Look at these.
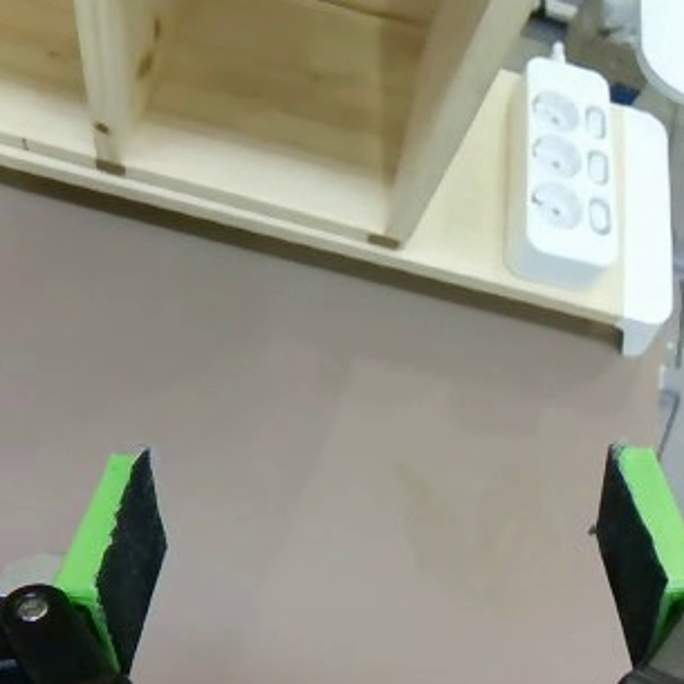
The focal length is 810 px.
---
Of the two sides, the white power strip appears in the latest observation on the right.
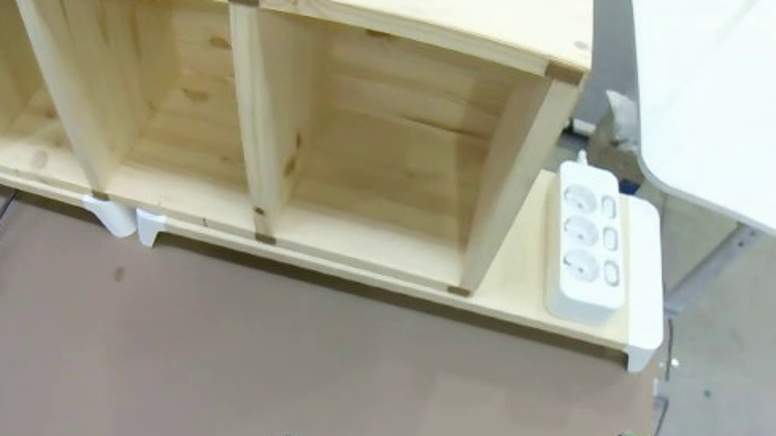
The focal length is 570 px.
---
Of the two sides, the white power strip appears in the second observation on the right.
